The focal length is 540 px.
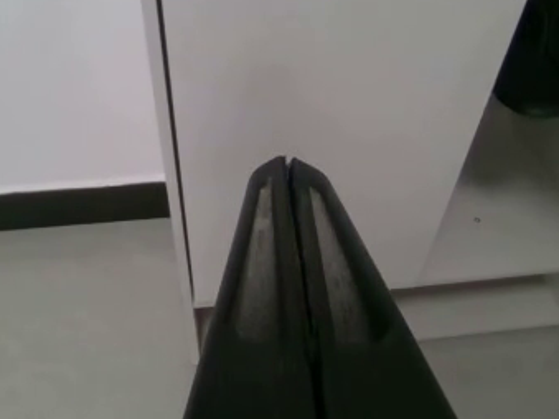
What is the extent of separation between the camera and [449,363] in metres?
0.78

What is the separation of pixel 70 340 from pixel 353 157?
1.641 feet

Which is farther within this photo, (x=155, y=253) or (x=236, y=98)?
(x=155, y=253)

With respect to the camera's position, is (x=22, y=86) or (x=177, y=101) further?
(x=22, y=86)

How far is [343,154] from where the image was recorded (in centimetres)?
48.2

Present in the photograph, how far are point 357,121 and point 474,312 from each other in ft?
1.57

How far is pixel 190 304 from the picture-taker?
1.994 feet

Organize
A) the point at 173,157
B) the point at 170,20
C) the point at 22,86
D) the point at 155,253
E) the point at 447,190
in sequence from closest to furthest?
the point at 170,20, the point at 173,157, the point at 447,190, the point at 22,86, the point at 155,253

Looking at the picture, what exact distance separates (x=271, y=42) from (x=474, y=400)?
0.58 meters

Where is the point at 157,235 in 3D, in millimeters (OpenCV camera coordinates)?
(-200, 41, 858)

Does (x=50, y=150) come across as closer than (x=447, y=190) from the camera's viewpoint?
No

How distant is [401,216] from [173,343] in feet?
1.25

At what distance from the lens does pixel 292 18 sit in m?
0.38

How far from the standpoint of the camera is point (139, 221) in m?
0.87

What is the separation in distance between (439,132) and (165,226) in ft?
1.68

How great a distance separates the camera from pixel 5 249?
819 mm

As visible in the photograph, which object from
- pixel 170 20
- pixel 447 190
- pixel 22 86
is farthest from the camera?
pixel 22 86

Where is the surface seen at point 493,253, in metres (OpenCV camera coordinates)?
(0.274, 0.056, 0.715)

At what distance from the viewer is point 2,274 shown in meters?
0.79

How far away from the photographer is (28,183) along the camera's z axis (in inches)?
31.59

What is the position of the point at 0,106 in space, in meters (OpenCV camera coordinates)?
(-0.384, -0.141, 0.706)

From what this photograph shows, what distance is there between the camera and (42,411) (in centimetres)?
68.0

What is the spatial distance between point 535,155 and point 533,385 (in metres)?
0.33
